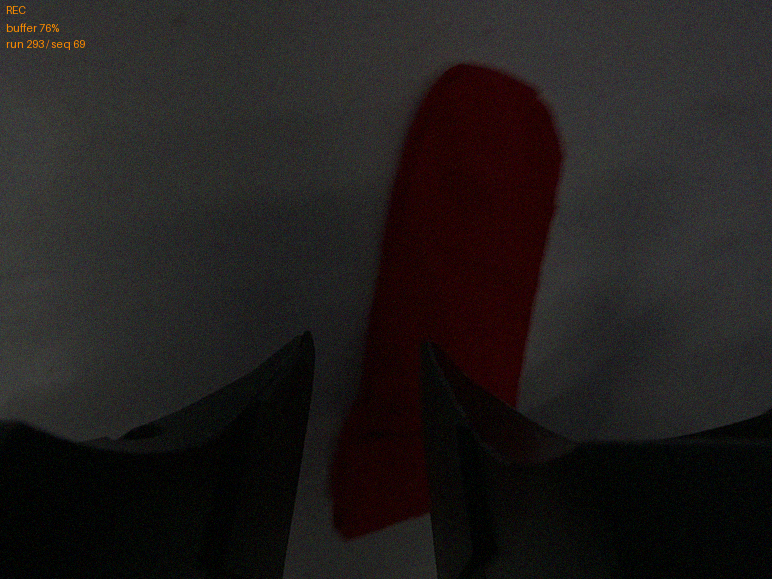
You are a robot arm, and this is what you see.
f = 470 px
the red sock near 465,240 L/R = Right
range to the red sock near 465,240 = 20.1 cm
